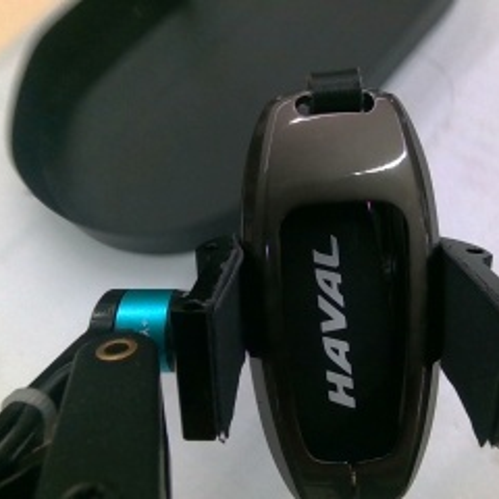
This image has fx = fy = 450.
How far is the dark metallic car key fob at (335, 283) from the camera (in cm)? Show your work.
Actual span ≈ 3.3 cm
Edges: (248, 283), (427, 283)
Span in the image = 427 - 248 = 179 px
Depth = focal length * actual span / span in the image = 450 * 3.3 / 179 = 8.3 cm
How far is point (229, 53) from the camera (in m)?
0.259
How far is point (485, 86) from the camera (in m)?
0.242
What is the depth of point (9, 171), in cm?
24.2
